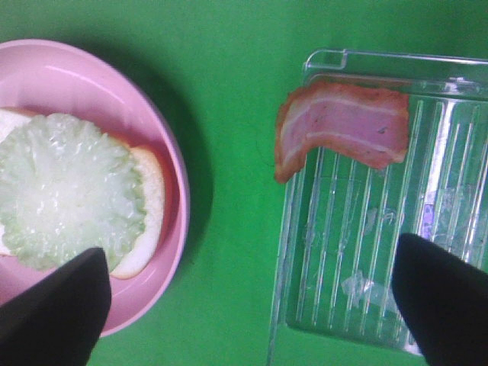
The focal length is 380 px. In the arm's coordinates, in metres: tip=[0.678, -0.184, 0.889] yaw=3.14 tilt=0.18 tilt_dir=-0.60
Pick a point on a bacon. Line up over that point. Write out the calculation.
Bacon: at (343, 126)
Going straight down, the gripper lands at: (271, 159)
Error right in the image ≈ 0.044 m
Error up in the image ≈ 0.027 m
Image right, in the arm's axes = (cos(yaw), sin(yaw)) = (cos(3.14), sin(3.14)) = (-1.000, 0.002)
Image up, in the arm's axes = (-sin(yaw), cos(yaw)) = (-0.002, -1.000)
Move = error right * image right + error up * image up = 0.044 * (-1.000, 0.002) + 0.027 * (-0.002, -1.000) = (-0.044, -0.027) m
Goal = tip + move = (0.678, -0.184) + (-0.044, -0.027) = (0.634, -0.211) m
Length of the move = sqrt((-0.044)^2 + (-0.027)^2) = 0.052 m
Lined up to begin with (within 0.02 m)? 0.052 >= 0.02, so no
